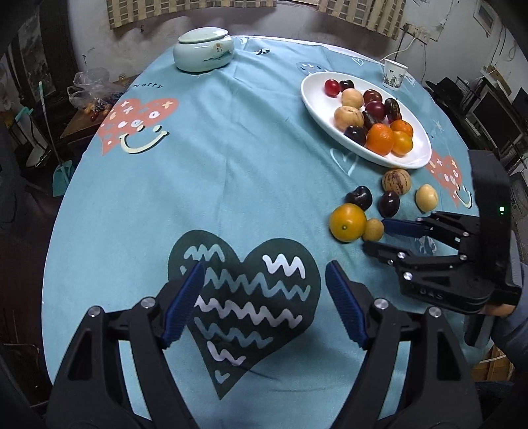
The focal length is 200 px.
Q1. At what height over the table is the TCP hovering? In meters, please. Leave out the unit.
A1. 0.052

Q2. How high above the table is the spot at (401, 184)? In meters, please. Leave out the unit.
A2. 0.029

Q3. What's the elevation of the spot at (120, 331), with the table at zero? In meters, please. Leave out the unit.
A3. 0.104

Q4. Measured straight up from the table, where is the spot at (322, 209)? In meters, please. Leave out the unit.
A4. 0.000

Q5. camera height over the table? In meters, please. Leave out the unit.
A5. 0.183

